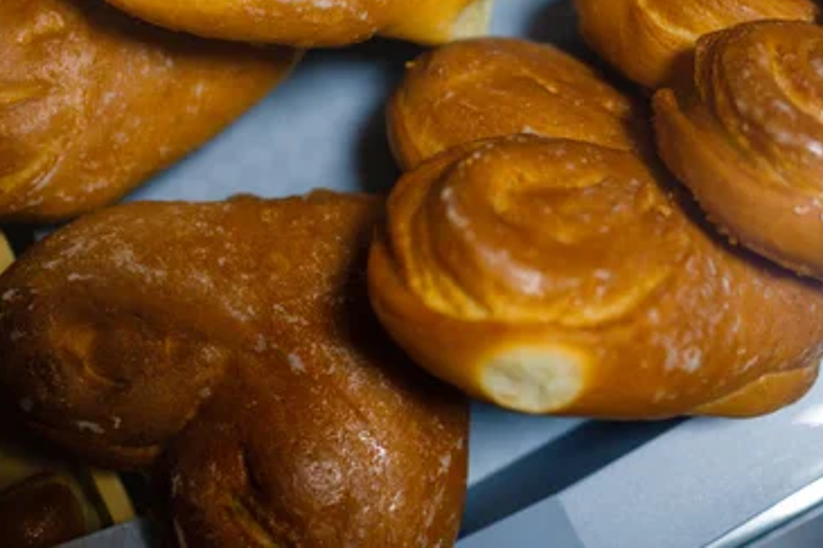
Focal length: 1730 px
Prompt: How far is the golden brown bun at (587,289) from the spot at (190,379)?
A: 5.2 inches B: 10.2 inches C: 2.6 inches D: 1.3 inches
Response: A: 5.2 inches

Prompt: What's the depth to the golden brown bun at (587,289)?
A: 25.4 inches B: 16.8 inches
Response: B: 16.8 inches

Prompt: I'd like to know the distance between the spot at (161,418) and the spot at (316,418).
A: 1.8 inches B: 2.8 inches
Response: A: 1.8 inches

